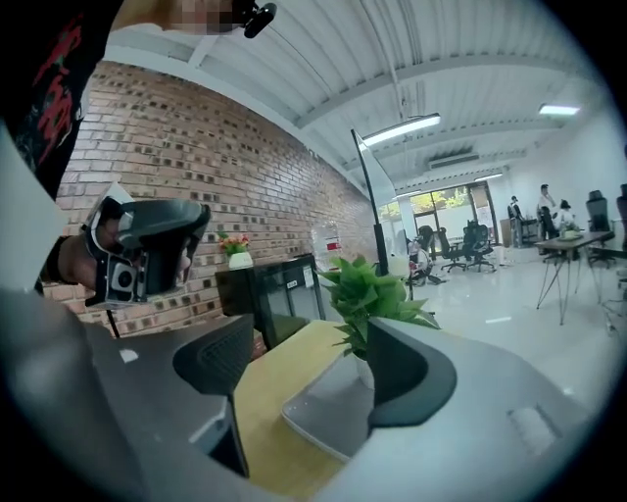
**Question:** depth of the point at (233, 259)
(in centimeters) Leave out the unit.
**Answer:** 73

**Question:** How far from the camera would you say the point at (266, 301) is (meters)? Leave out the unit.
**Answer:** 0.51

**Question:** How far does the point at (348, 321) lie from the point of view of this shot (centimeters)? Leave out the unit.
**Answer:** 25

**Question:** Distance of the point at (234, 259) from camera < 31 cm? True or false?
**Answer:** False

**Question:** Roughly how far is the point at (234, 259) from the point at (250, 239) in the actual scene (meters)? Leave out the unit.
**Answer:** 0.24

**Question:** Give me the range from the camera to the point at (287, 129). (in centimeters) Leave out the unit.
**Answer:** 146

